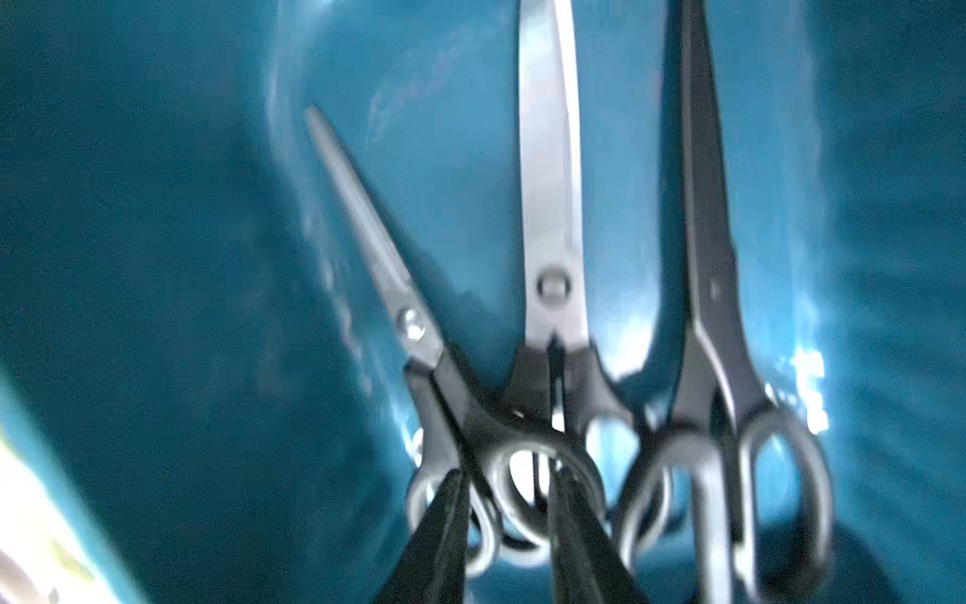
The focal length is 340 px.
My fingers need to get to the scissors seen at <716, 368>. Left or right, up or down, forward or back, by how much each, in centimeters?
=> Right by 6.4 centimeters, up by 2.9 centimeters and forward by 1.6 centimeters
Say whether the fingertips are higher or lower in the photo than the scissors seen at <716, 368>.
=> Lower
